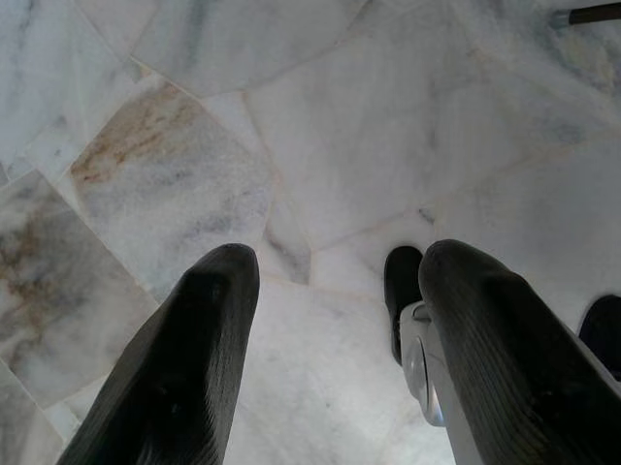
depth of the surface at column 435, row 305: 4 inches
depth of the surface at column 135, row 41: 30 inches
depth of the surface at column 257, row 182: 28 inches
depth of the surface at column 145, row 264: 29 inches
